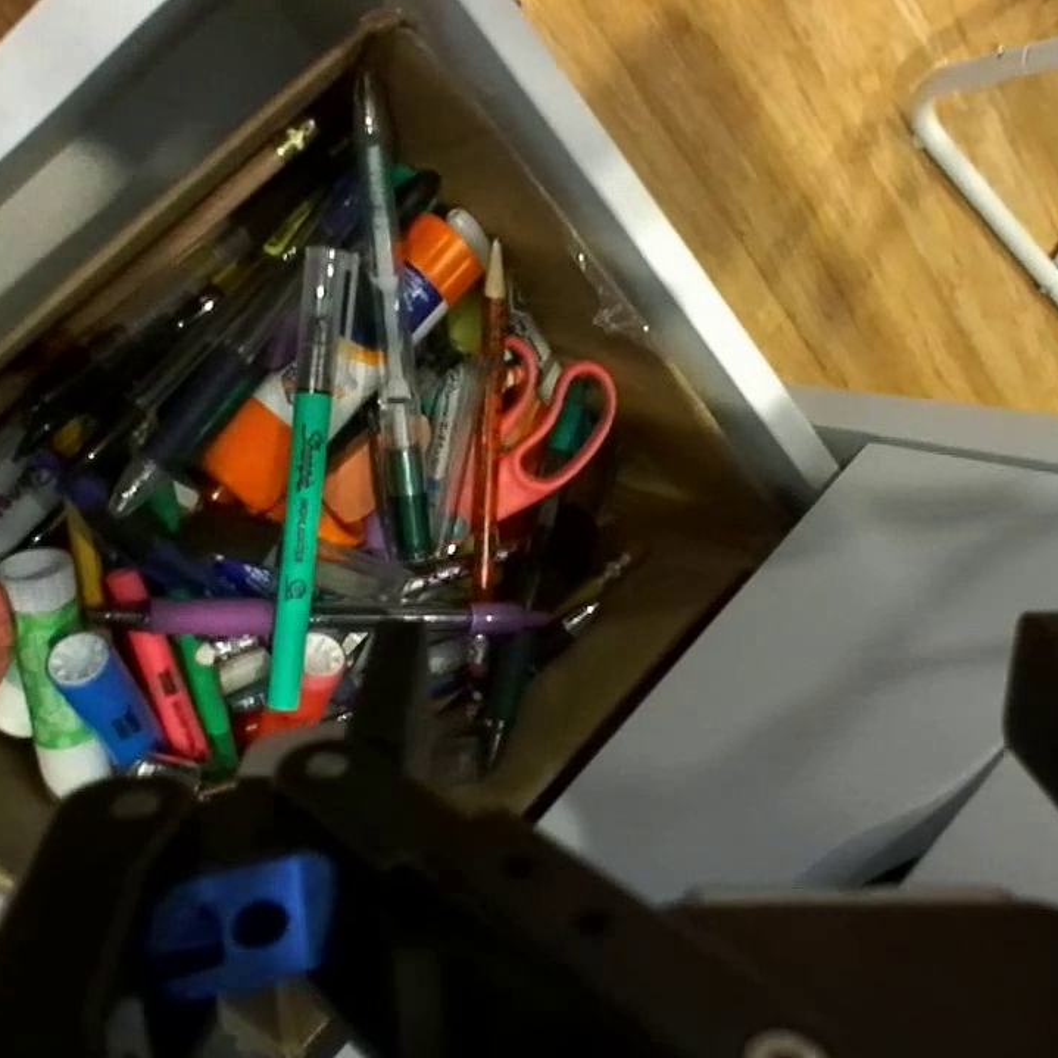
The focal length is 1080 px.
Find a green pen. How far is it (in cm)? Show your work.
Pixel: (328, 265)
Edge pixels: (271, 709), (332, 249)
Apparent size = √((332 - 271)² + (709 - 249)²) = 464 px
Actual size ≈ 13.1 cm
Depth = focal length × actual size / apparent size = 1080 × 13.1 / 464 = 30.5 cm
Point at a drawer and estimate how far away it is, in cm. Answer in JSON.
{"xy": [178, 103], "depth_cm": 35.2}
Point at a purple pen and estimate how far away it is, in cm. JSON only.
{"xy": [211, 618], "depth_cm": 30.4}
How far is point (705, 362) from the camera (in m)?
0.323
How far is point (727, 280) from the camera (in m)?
0.832
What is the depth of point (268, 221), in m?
0.311
